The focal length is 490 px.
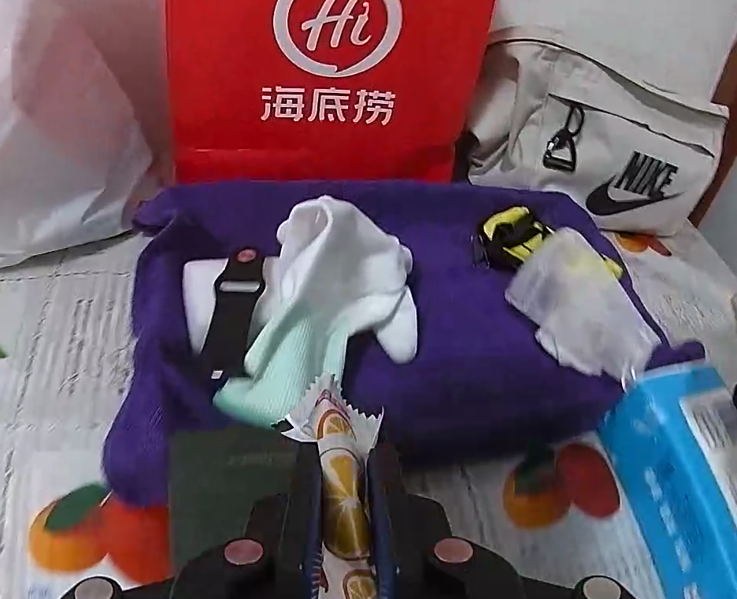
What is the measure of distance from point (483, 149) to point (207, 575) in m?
0.41

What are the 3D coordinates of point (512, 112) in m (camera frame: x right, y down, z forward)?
(0.126, -0.165, 0.389)

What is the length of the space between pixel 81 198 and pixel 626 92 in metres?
0.46

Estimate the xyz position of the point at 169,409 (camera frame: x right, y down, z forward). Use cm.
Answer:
(-8.9, 4.8, 19.9)

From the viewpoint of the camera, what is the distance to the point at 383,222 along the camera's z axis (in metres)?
0.37

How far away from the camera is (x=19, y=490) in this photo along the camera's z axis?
18.3 cm

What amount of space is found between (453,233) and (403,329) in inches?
5.46

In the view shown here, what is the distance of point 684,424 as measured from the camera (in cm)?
22.0

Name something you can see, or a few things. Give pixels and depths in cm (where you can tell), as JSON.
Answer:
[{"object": "orange-print candy wrapper", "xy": [344, 497], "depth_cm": 10.1}, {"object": "red paper bag", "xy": [328, 17], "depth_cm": 28.0}, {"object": "black strap", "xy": [230, 312], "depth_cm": 23.8}, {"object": "purple towel", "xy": [431, 340], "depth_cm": 30.3}, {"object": "dark green box", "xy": [226, 482], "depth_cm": 15.7}, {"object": "clear plastic bag", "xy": [580, 308]}]

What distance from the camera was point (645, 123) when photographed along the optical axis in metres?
0.39

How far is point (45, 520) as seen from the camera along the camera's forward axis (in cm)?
17.7

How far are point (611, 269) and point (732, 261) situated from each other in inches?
18.76

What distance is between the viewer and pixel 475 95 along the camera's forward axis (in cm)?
40.4

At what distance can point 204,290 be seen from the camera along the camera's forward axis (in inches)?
9.65

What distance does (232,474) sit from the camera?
0.16m

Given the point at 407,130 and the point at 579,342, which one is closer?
the point at 579,342

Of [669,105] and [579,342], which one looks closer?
[579,342]

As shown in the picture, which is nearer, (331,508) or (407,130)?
(331,508)
